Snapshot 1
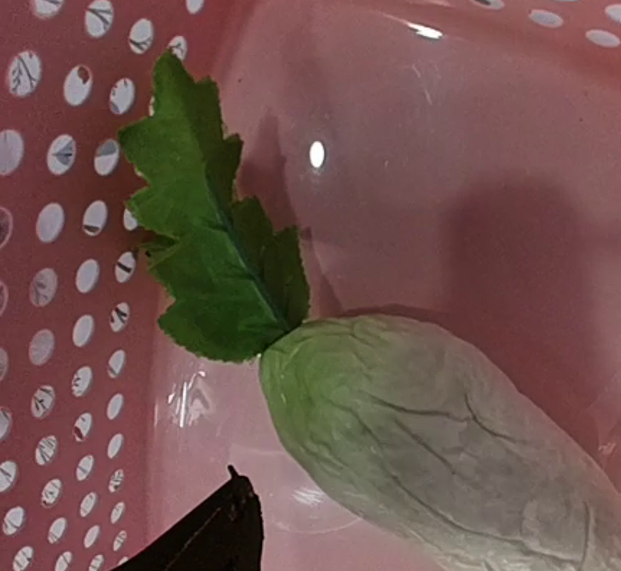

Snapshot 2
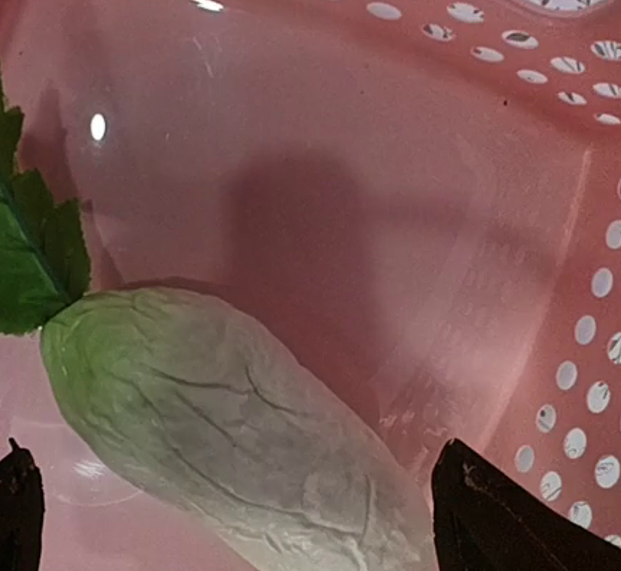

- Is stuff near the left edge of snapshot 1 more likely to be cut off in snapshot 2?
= yes
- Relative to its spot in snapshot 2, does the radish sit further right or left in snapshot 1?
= right
